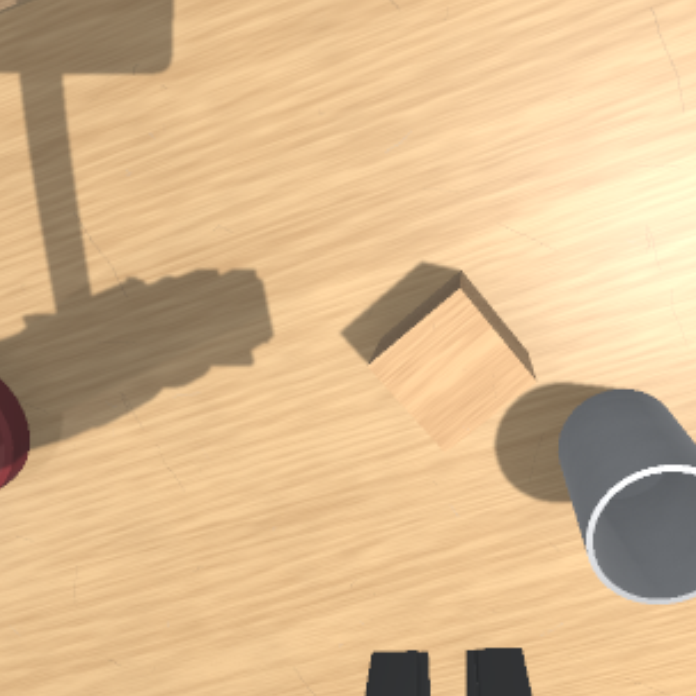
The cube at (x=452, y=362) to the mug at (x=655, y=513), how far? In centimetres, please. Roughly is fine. 15cm
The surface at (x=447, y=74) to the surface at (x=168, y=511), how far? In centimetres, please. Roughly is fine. 29cm
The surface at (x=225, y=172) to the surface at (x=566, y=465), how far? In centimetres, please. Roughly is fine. 23cm
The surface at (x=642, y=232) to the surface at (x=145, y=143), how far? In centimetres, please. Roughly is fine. 26cm
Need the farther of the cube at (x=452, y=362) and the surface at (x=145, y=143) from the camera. the surface at (x=145, y=143)
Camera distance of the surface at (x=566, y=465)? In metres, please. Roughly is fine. 0.37m
